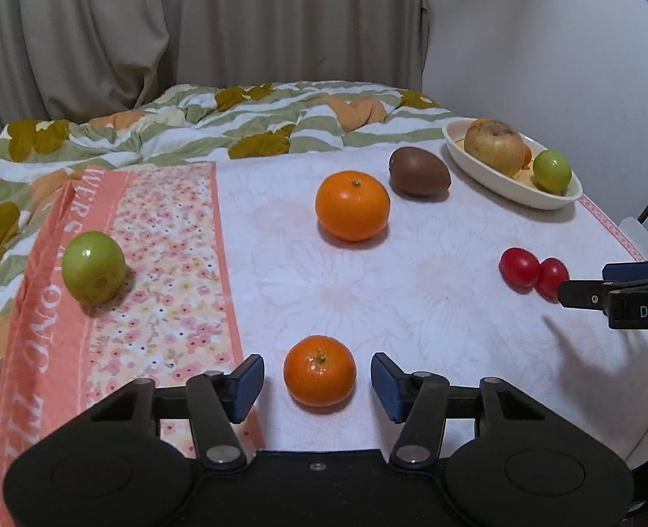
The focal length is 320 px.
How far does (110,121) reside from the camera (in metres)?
0.786

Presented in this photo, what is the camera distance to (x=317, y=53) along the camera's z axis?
1.240 metres

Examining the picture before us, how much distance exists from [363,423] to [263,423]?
5.3 cm

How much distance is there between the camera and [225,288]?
21.6 cm

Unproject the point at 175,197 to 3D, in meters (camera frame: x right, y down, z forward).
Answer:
(-0.146, -0.068, 0.291)

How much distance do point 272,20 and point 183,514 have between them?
59.15 inches

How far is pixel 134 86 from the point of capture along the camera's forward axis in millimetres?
992

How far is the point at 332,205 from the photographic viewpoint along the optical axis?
231 millimetres

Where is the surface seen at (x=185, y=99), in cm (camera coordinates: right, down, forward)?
(-48.5, -59.4, 96.7)

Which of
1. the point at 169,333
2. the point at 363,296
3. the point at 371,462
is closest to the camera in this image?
the point at 371,462

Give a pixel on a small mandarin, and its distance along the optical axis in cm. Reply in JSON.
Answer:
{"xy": [319, 372], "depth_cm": 14.5}

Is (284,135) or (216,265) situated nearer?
(216,265)

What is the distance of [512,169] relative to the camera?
0.971 ft

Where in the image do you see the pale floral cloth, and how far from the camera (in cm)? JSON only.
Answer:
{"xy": [404, 290], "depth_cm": 22.2}

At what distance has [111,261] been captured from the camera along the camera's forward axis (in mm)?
190

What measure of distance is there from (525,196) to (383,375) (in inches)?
10.80

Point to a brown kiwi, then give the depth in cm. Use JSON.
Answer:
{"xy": [419, 172], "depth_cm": 28.3}

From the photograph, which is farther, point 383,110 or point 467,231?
point 383,110

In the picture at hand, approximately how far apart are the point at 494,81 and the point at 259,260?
117.3cm

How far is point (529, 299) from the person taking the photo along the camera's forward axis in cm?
22.1

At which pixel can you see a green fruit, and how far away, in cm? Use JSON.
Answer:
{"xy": [95, 268], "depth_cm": 17.9}
